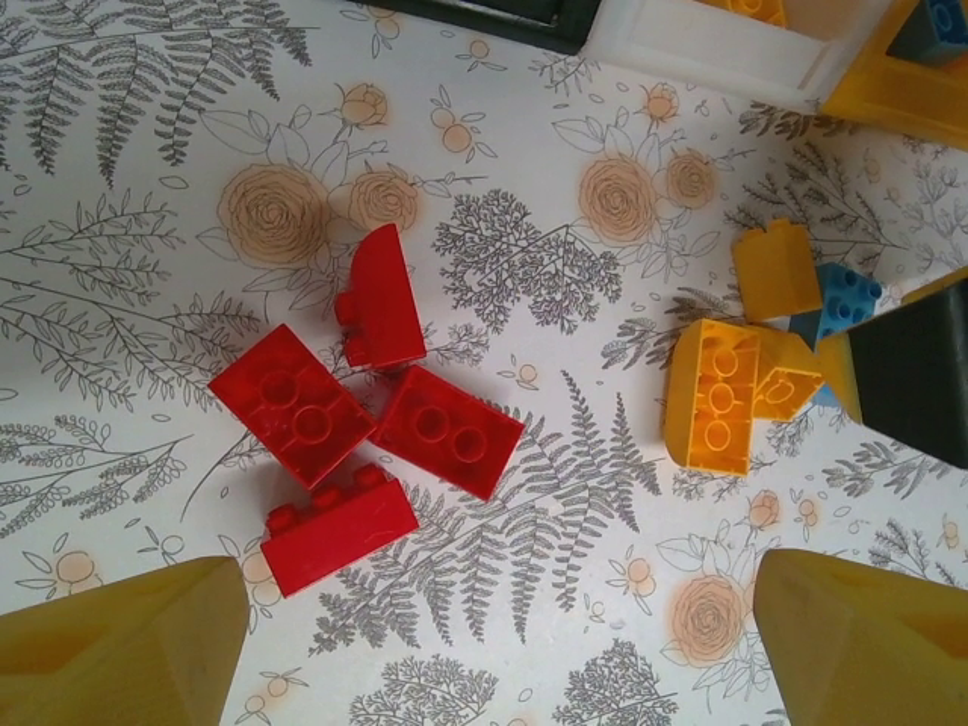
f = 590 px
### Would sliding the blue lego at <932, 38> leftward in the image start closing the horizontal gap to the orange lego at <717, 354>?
Yes

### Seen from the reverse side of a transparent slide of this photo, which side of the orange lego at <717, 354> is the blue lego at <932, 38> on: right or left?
Left

